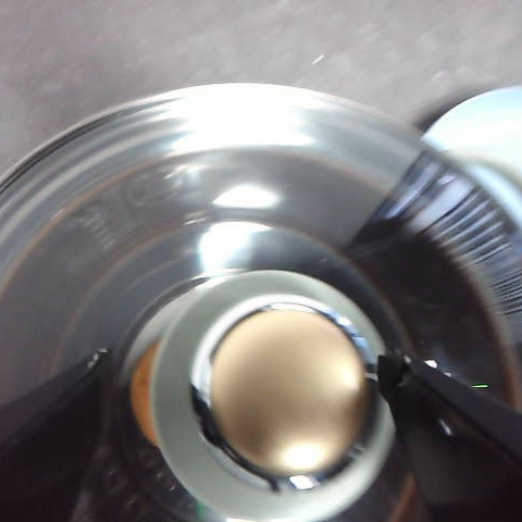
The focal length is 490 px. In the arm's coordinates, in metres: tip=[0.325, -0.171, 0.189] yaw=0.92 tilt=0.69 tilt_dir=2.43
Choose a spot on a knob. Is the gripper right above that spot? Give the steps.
Knob: pixel (286, 389)
Where the gripper would land: (248, 361)
Offset right in the picture ≈ 0.008 m
Offset up in the picture ≈ -0.009 m
Picture right, in the arm's axes = (cos(yaw), sin(yaw)) = (cos(0.92), sin(0.92)) = (0.606, 0.796)
Picture up, in the arm's axes = (-sin(yaw), cos(yaw)) = (-0.796, 0.606)
Move = offset right × picture right + offset up × picture up = 0.008 × (0.606, 0.796) + (-0.009) × (-0.796, 0.606) = (0.012, 0.001) m
Goal = tip + move = (0.325, -0.171) + (0.012, 0.001) = (0.337, -0.170) m
Distance to move = √(0.012² + 0.001²) = 0.012 m
Lined up (within 0.02 m)? 0.012 < 0.02, so yes
